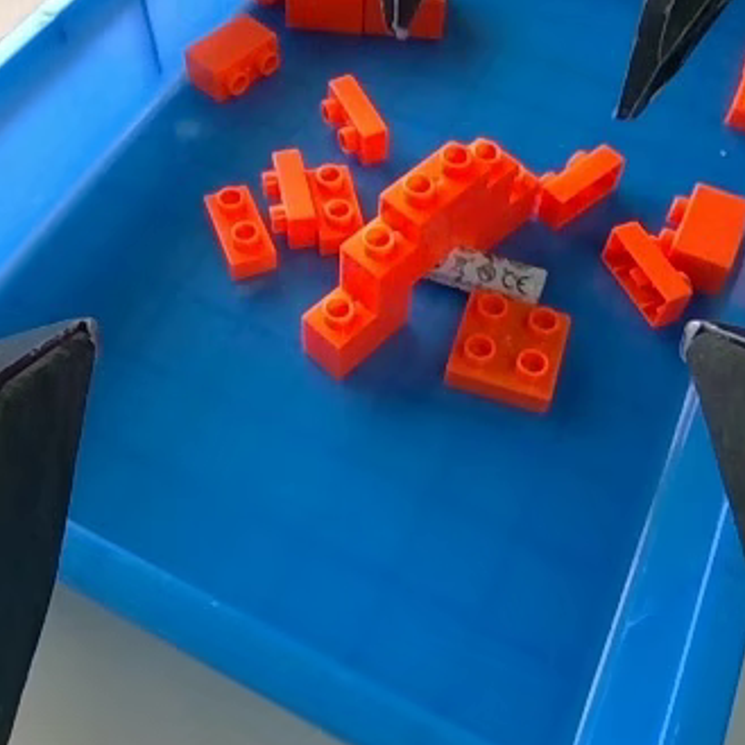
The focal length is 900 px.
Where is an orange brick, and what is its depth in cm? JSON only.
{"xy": [510, 343], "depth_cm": 25.6}
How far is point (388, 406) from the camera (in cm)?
25.6
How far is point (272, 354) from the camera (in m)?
0.267
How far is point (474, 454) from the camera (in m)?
0.247
